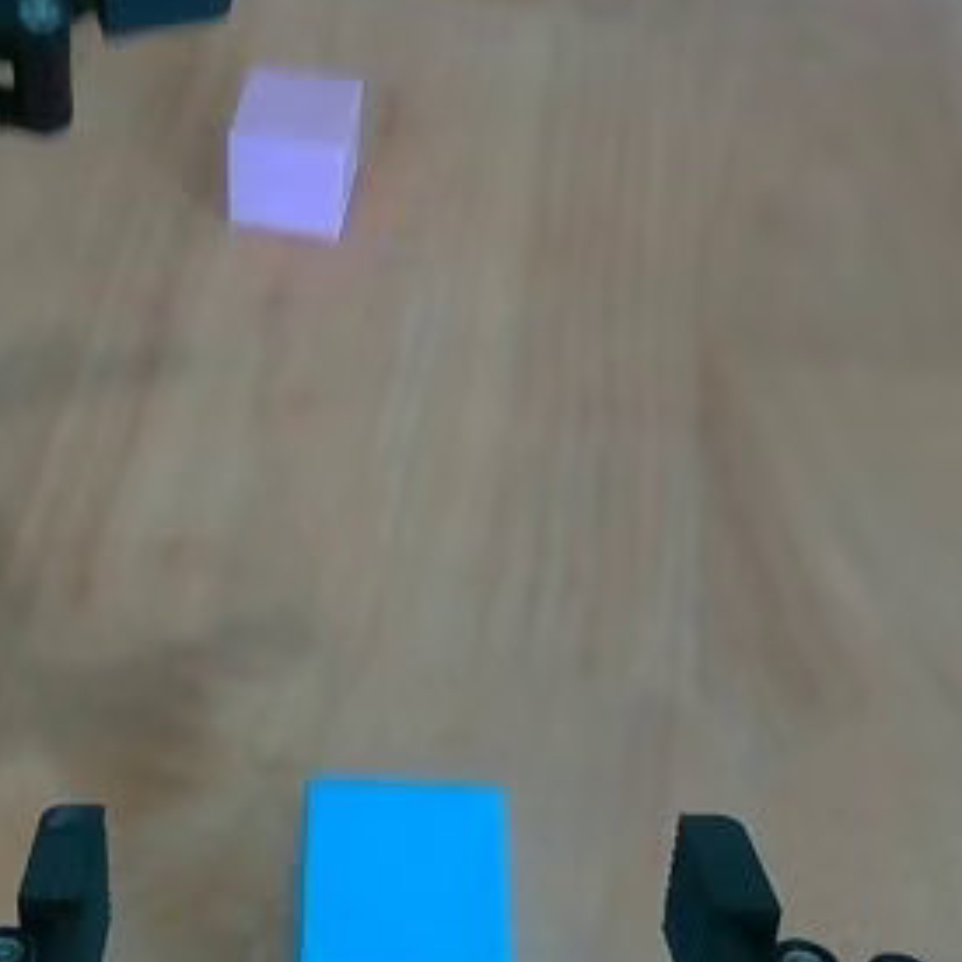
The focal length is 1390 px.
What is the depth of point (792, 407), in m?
0.340
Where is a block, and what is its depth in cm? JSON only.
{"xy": [407, 858], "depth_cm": 20.4}
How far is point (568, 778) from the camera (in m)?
0.278
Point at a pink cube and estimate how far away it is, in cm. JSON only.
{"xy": [299, 124], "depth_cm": 35.2}
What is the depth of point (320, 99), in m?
0.359
